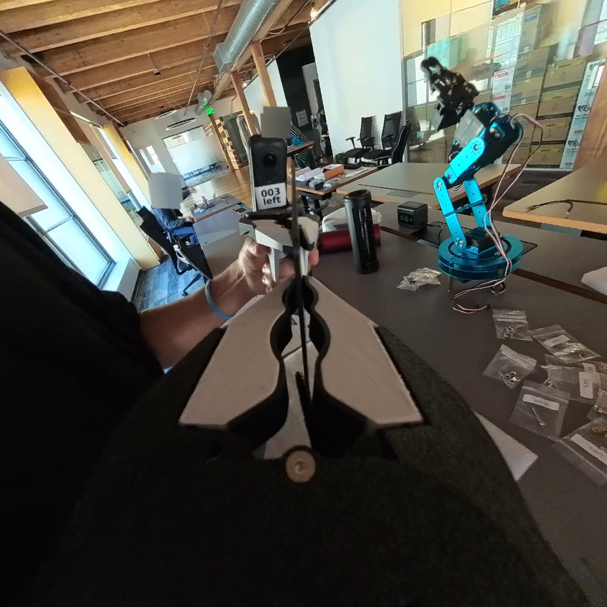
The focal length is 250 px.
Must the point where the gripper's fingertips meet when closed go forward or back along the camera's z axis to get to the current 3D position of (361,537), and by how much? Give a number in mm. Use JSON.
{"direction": "back", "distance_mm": 110}

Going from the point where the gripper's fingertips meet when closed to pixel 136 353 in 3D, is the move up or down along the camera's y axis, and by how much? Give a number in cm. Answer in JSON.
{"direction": "down", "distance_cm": 8.1}

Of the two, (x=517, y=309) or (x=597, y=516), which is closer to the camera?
(x=597, y=516)

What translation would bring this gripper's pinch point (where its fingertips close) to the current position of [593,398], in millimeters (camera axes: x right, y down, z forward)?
(323, 121, 131)

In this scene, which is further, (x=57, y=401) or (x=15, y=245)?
(x=15, y=245)

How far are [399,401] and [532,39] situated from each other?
4.894m

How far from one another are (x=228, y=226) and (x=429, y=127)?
13.497ft

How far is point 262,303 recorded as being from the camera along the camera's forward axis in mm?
108

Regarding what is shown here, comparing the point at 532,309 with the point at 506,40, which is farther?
the point at 506,40

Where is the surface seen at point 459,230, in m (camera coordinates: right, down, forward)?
(0.263, -0.123, 0.428)

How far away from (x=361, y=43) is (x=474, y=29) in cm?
223.9

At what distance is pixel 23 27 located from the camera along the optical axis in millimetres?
3065

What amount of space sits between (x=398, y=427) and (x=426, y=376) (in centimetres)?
2.0

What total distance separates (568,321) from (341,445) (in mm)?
371

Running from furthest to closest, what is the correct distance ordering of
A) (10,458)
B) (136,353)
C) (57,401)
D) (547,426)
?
(136,353), (547,426), (57,401), (10,458)

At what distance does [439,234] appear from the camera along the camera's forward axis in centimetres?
63.8

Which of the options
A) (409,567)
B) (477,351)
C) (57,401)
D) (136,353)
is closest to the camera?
(409,567)

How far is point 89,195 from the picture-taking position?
12.610ft

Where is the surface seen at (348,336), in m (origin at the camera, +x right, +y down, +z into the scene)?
(0.016, 0.012, 0.090)

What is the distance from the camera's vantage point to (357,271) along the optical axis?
24.62 inches

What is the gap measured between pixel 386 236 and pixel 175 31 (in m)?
6.690

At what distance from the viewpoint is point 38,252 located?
0.268 metres

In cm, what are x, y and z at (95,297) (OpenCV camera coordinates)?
(-25.6, -0.8, 31.4)

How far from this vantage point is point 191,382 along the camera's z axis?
0.243ft

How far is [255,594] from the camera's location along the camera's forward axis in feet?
0.122

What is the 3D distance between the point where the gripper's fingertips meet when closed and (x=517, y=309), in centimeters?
42.9

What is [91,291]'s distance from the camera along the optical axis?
1.028 feet
